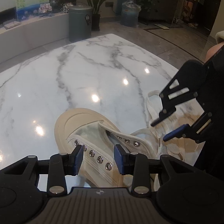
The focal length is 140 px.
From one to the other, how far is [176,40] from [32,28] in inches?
82.39

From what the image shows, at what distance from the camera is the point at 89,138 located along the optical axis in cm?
21.3

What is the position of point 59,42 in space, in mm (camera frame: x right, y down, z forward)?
(-551, -749, 1353)

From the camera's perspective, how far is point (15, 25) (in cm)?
95.6

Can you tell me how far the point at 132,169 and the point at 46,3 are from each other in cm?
171.8

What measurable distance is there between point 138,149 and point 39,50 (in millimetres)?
1441

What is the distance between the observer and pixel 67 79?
378 millimetres

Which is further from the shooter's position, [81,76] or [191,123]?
[81,76]

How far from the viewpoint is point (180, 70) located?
0.602 feet

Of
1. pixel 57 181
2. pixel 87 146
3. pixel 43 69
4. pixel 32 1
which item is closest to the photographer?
pixel 57 181

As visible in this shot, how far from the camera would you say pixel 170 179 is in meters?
0.065

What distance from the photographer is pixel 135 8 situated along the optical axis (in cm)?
174.4

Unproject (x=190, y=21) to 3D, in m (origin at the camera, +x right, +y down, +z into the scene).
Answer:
(2.651, -2.916, 3.486)

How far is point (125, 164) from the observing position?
0.108m

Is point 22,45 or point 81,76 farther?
point 22,45

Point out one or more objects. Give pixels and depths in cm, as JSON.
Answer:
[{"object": "dark bin", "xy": [80, 21], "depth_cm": 120.3}]

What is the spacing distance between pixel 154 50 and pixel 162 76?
1.261m

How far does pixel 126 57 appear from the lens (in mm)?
497
